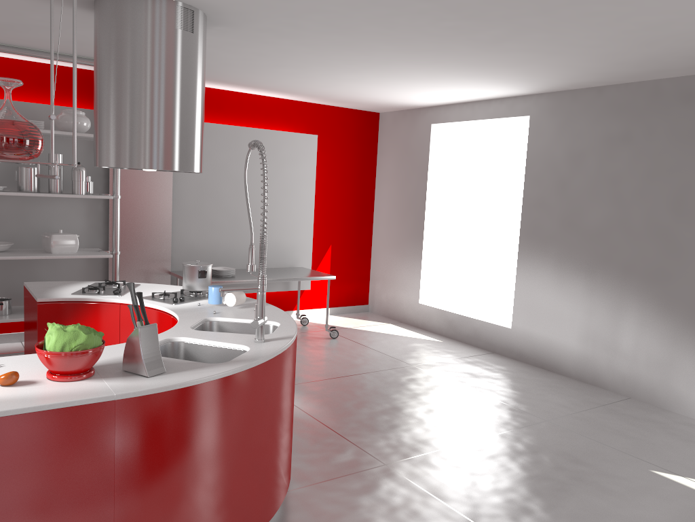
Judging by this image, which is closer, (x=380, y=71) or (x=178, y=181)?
(x=380, y=71)

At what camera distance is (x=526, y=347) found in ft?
19.4

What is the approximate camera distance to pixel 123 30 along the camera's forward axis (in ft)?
11.0

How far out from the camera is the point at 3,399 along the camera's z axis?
191 cm

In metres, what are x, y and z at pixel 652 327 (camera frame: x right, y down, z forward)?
(2.47, 0.53, 4.86)

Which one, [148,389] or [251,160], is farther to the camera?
[251,160]

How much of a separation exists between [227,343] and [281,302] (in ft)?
15.0

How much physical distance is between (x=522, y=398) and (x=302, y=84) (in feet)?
11.7

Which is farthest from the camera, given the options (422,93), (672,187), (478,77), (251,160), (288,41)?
(251,160)

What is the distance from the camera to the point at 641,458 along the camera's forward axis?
3.84 m

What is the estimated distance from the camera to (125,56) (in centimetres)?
336

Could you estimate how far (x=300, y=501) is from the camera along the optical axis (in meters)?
3.09

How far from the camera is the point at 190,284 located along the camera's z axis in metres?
3.74

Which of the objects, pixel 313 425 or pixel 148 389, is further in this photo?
pixel 313 425

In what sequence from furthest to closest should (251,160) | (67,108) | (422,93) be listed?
(251,160) → (422,93) → (67,108)

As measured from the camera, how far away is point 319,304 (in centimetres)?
759

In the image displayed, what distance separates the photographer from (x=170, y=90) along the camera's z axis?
3.44 metres

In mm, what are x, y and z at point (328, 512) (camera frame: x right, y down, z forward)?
(-93, 1249, 2999)

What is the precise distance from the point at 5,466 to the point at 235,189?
480 cm

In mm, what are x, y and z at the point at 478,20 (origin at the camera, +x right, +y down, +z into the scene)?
(753, -1380, 3452)

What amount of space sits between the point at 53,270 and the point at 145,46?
117 inches

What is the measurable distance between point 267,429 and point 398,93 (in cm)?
439

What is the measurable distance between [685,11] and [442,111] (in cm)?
378
